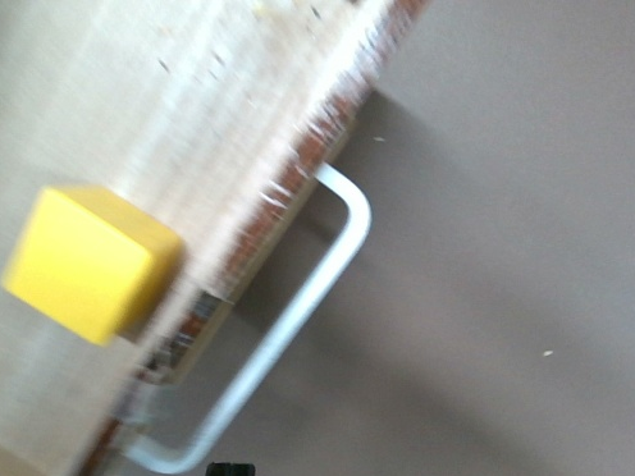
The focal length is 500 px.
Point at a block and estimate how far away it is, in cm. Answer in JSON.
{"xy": [94, 261], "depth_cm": 20.2}
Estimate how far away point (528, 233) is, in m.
0.330
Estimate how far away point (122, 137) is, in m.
0.236
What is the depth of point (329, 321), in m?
0.365
